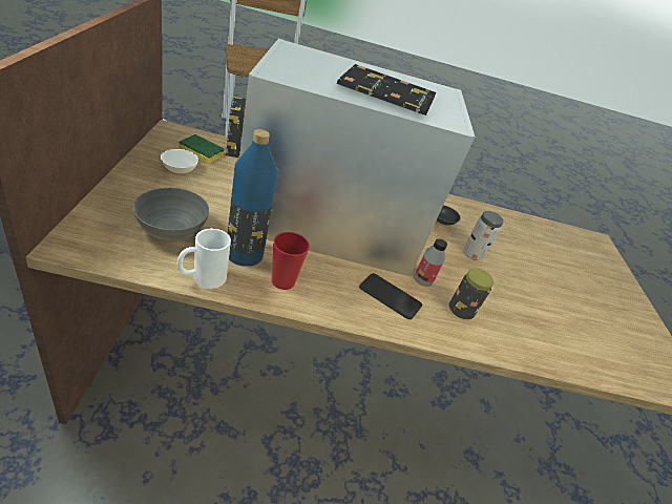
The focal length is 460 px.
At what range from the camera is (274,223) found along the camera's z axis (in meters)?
1.098

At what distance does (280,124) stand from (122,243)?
0.438 metres

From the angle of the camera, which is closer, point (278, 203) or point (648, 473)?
point (278, 203)

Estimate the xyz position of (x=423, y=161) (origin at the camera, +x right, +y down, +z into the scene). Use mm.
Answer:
(183, -190, 956)

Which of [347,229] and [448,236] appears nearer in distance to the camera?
[347,229]

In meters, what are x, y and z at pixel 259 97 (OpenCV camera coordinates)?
(-0.151, -0.308, 0.911)

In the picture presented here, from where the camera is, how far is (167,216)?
43.36 inches

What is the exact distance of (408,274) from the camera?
3.789 feet

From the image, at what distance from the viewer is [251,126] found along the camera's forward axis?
95.2 centimetres

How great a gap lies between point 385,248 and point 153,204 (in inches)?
22.11

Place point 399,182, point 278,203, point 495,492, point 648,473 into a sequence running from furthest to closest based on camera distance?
point 648,473 → point 495,492 → point 278,203 → point 399,182

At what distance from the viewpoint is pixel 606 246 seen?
1.513m

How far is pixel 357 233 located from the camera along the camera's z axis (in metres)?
1.090

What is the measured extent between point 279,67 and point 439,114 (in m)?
0.349

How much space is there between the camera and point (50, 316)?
3.524 feet

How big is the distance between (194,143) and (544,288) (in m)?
1.076

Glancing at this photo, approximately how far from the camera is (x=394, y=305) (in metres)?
1.050
